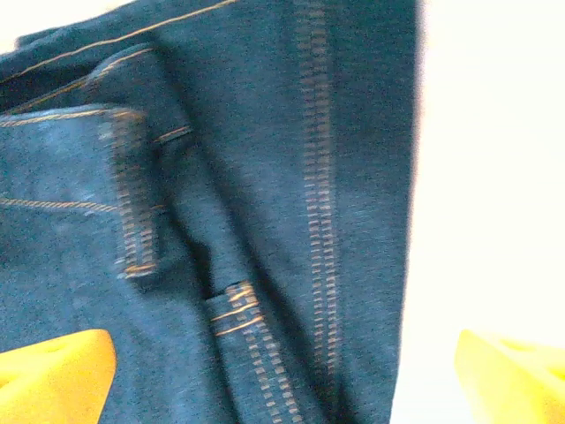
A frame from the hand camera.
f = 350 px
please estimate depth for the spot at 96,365 Somewhere near 3.4 inches.
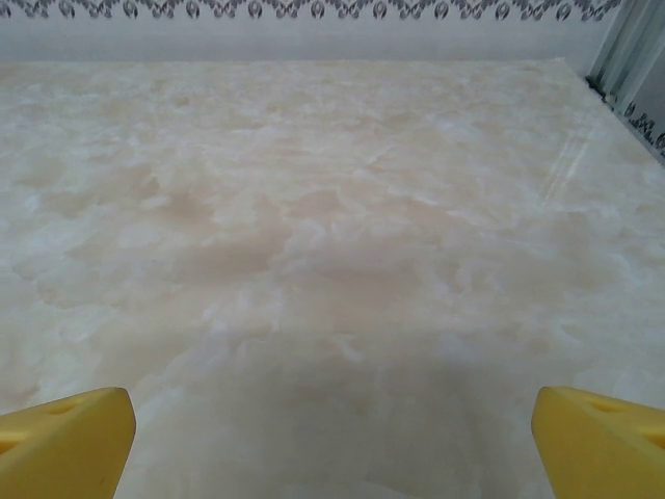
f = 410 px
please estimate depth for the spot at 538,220 Somewhere near 10.1 inches.
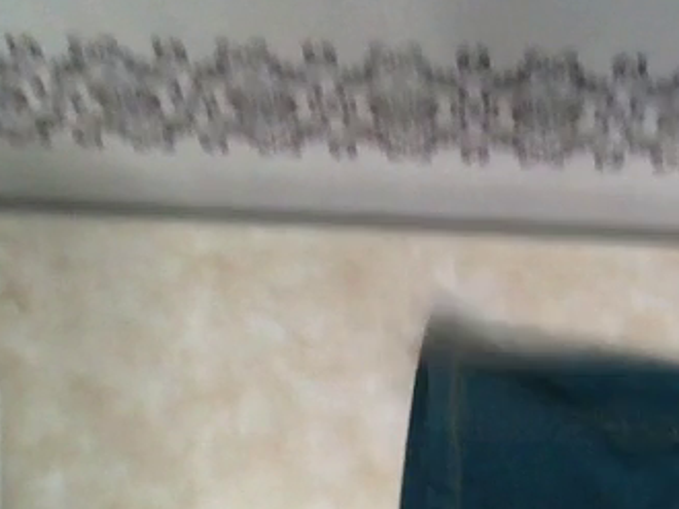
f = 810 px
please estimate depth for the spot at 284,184 Somewhere near 15.9 inches.
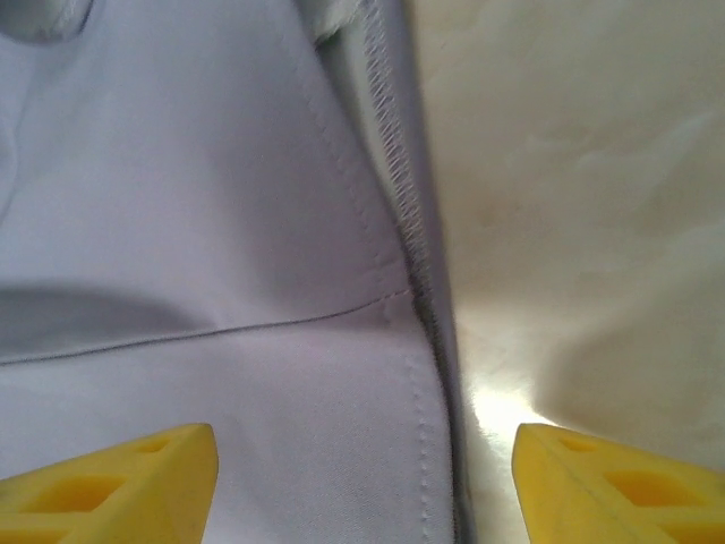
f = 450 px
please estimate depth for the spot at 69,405 Somewhere near 7.4 inches.
